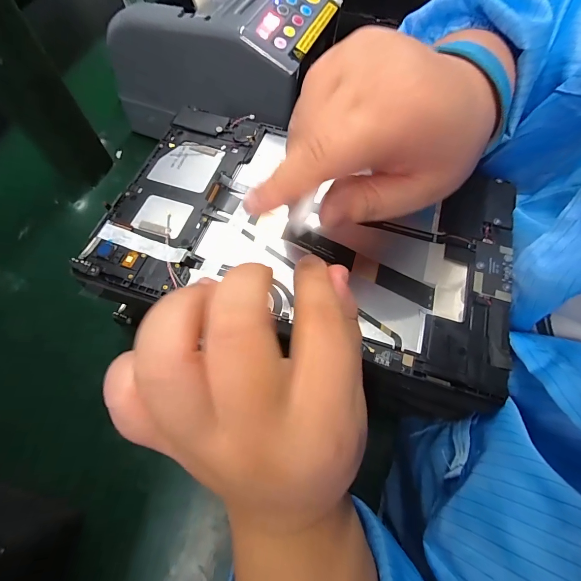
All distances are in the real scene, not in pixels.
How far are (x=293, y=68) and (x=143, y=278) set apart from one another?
0.19 m

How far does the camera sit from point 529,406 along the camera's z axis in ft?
0.52

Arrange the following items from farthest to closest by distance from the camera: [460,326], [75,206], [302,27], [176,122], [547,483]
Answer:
[75,206] → [302,27] → [176,122] → [460,326] → [547,483]

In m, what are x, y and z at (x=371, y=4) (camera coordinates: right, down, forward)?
(0.096, -0.339, 0.385)

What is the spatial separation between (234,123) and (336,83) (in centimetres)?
12.2

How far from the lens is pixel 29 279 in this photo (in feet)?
0.99

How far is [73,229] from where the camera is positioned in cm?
32.4

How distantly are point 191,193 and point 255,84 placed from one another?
12.5 centimetres

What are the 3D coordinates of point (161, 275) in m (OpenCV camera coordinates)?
(-0.072, -0.008, 0.181)

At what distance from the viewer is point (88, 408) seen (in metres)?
0.31

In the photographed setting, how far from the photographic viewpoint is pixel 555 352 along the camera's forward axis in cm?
15.7

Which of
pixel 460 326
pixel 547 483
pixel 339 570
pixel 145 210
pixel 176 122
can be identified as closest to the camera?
pixel 547 483

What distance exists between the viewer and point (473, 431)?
171mm

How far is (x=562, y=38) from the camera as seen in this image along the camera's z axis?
0.668ft

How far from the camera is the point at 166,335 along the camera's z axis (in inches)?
3.58

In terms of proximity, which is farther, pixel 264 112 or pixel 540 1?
pixel 264 112

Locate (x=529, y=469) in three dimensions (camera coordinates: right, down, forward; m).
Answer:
(0.088, 0.066, 0.120)

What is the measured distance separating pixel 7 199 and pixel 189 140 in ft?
0.86

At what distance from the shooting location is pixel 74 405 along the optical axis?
0.30 metres

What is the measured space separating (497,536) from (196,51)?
1.137 ft

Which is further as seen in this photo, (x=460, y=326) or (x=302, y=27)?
(x=302, y=27)

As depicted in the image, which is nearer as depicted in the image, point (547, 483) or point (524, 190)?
point (547, 483)

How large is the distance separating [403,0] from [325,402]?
0.47 meters
